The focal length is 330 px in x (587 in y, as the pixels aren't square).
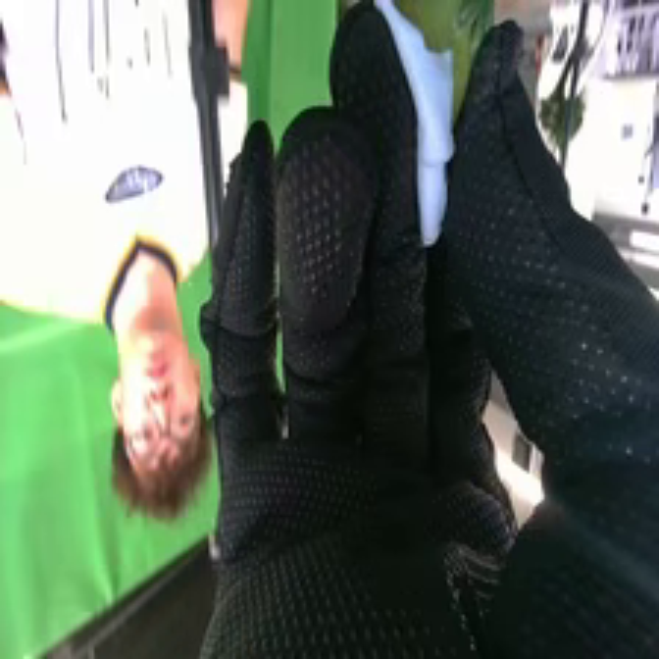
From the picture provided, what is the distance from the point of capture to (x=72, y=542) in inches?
40.24

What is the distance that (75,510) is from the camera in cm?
101.1

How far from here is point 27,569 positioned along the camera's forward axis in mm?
970

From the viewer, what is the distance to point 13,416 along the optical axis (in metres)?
0.873

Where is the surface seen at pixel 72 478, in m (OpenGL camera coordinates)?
(-0.782, -0.255, -0.988)

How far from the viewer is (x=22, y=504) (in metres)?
0.928

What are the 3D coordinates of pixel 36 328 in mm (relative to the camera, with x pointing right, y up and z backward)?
(-775, -2, -862)

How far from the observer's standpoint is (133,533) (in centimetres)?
113.7

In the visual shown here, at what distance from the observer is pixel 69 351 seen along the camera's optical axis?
918mm

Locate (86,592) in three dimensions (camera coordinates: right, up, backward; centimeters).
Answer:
(-80.6, -49.0, -107.9)

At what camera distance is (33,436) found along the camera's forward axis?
2.986 feet

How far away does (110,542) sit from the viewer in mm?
1093
